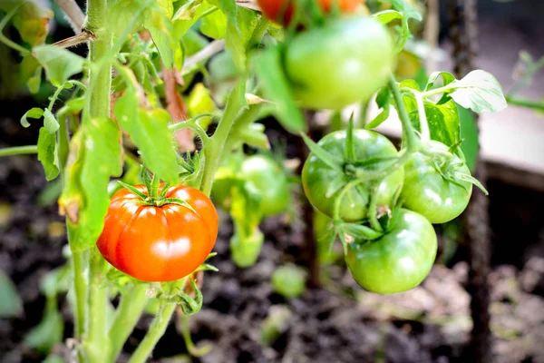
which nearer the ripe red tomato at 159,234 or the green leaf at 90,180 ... the green leaf
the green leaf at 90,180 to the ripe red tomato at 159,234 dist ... 11.3cm
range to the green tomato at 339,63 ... 44.2cm
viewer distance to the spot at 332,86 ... 44.4cm
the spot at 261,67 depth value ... 44.4cm
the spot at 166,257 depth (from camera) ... 62.2cm
